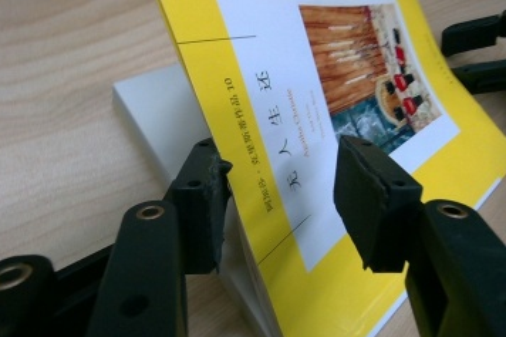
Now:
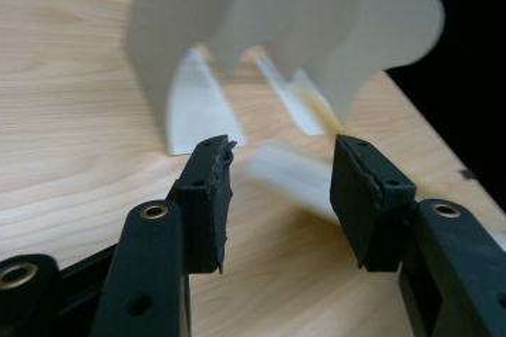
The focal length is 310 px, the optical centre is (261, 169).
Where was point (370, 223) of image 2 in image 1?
on the gripper
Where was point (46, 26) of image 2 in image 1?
out of view
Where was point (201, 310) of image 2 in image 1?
hidden
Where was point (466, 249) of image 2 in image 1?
on the gripper
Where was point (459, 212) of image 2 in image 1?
on the gripper
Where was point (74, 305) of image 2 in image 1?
on the gripper
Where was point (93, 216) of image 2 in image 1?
[4, 68]
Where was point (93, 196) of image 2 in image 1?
[1, 41]
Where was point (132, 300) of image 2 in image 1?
on the gripper
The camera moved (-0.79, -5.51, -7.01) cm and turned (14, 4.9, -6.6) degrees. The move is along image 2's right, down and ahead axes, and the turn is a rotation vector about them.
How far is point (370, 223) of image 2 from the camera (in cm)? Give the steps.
In image 1: it moves with the camera, so can't triangulate
Depth by eye ≈ 8.0 cm
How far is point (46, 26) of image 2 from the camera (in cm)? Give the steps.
In image 1: out of view, so can't triangulate
Depth by eye ≈ 26.6 cm
